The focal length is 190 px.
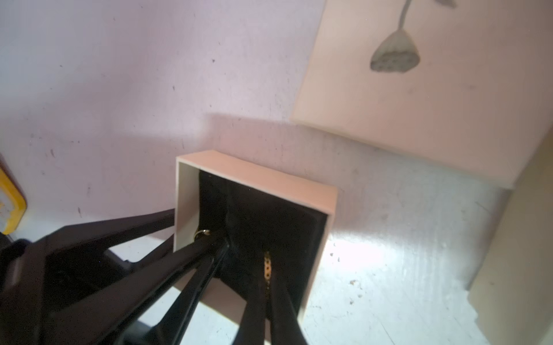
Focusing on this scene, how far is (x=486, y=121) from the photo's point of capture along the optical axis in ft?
0.233

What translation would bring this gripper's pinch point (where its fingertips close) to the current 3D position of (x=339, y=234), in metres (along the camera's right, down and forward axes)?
(0.043, -0.015, 0.024)

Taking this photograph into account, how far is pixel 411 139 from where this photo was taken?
79 mm

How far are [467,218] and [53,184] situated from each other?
0.353 metres

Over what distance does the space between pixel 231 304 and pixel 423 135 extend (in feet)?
0.451

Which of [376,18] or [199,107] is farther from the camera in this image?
[199,107]

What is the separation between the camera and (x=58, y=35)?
16.3 cm

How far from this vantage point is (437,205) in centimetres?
10.0

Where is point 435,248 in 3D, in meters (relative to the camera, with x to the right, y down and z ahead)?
(0.090, 0.038, 0.104)

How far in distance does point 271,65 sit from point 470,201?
122 mm

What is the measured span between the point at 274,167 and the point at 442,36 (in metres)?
0.091

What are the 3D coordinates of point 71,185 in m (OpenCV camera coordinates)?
(-0.204, 0.013, 0.200)

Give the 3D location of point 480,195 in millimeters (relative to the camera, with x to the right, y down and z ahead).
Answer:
(102, 10, 93)

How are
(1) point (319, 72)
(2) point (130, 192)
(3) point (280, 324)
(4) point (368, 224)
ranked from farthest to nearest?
(2) point (130, 192) > (4) point (368, 224) > (1) point (319, 72) > (3) point (280, 324)

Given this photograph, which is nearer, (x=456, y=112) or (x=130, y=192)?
(x=456, y=112)

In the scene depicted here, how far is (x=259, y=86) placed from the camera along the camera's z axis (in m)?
0.117

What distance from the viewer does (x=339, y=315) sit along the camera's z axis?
0.425 ft

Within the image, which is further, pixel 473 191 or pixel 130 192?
pixel 130 192

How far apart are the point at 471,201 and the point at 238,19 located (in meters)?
0.153

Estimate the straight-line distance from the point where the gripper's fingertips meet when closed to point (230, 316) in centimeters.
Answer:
5.0

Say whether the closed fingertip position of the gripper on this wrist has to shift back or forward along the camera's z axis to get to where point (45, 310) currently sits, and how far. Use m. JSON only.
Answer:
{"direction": "back", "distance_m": 0.018}

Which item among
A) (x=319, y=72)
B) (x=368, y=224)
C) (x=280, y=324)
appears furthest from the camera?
(x=368, y=224)

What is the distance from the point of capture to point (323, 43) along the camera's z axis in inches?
3.30

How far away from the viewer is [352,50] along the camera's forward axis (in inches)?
3.17

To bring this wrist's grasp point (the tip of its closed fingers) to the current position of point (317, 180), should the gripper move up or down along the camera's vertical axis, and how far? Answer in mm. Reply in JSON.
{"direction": "up", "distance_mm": 46}

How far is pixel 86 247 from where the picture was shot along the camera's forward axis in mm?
104

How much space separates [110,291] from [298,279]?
3.42 inches
